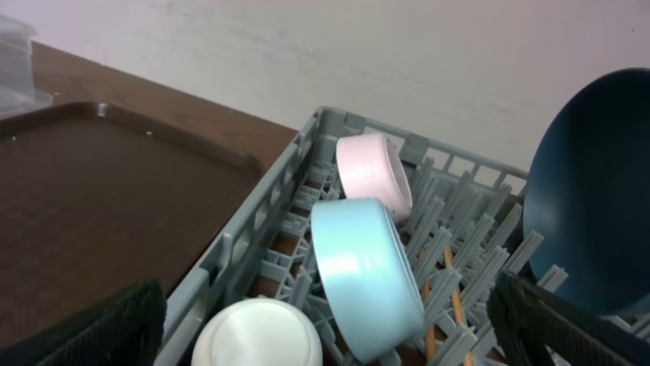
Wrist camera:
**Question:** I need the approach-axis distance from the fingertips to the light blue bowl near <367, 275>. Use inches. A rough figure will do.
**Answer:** 3

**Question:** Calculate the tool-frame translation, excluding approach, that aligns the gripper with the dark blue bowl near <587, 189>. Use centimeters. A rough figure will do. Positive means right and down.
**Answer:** [26, 7]

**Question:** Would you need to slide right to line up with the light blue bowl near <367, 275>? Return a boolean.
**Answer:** true

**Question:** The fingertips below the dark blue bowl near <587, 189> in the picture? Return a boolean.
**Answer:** true

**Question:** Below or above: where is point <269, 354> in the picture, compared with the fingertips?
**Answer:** below

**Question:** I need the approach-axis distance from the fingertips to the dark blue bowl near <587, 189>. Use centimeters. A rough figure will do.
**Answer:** 22

